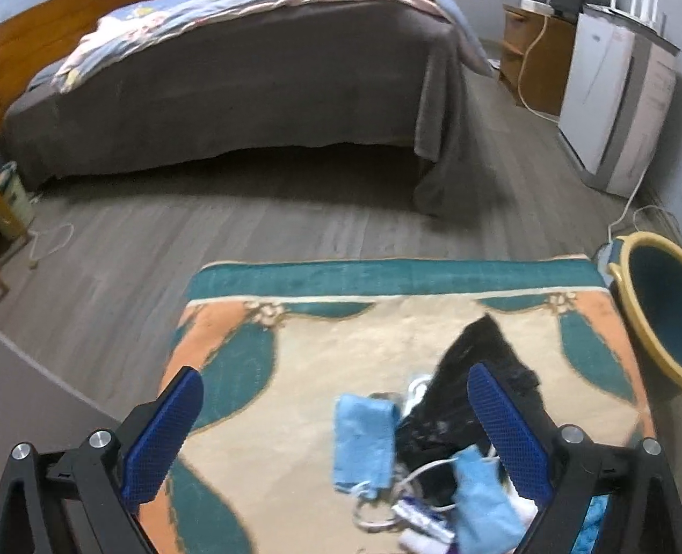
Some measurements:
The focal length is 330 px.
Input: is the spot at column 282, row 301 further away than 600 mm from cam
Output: No
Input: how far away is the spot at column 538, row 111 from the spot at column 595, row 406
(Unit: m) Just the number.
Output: 1.530
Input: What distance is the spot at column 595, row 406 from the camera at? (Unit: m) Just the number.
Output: 0.238
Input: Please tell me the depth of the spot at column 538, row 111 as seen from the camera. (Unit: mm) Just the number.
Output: 1239
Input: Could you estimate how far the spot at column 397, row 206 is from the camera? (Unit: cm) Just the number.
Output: 80.2
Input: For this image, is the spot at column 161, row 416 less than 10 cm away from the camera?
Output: Yes
